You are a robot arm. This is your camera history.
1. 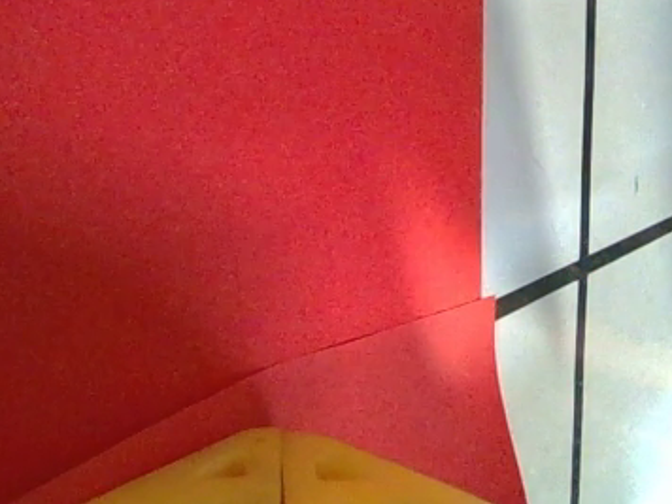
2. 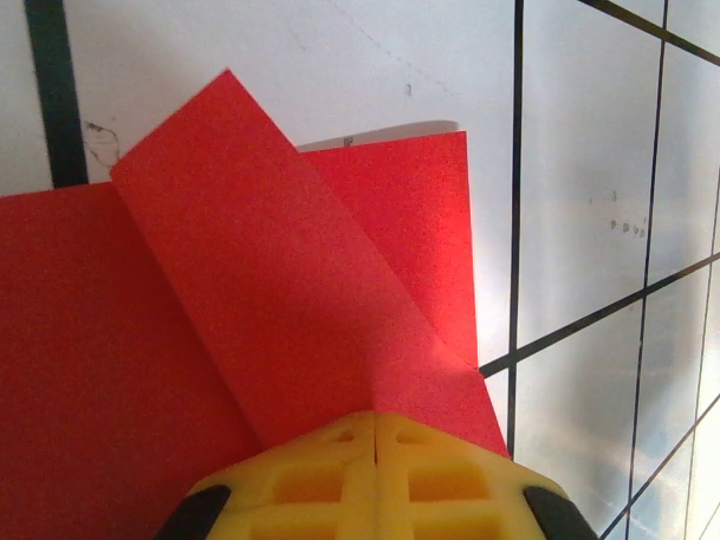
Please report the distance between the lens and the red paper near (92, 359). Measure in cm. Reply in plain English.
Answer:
The camera is 5.9 cm from the red paper near (92, 359).
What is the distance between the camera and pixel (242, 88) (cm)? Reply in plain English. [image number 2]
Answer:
I'd estimate 6.7 cm.
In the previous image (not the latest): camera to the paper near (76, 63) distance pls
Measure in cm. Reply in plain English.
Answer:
6.8 cm, roughly.
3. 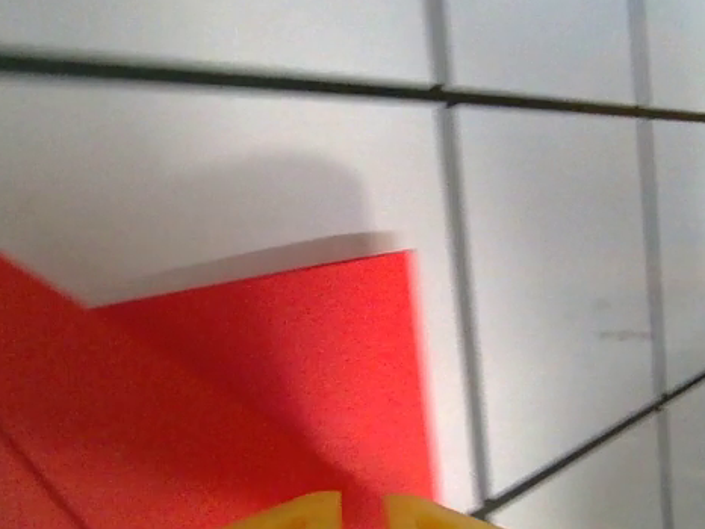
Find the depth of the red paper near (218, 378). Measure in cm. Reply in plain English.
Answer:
9.6 cm or so.
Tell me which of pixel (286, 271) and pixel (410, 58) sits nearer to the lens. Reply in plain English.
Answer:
Should be pixel (286, 271).
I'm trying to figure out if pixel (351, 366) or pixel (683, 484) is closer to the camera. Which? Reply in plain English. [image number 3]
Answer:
Pixel (351, 366) is nearer.
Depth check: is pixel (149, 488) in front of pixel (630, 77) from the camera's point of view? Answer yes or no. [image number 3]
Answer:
yes
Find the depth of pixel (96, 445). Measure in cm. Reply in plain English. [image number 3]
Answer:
Around 8.4 cm.
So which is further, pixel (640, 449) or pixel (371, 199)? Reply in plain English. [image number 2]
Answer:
Pixel (640, 449) is the farther one.
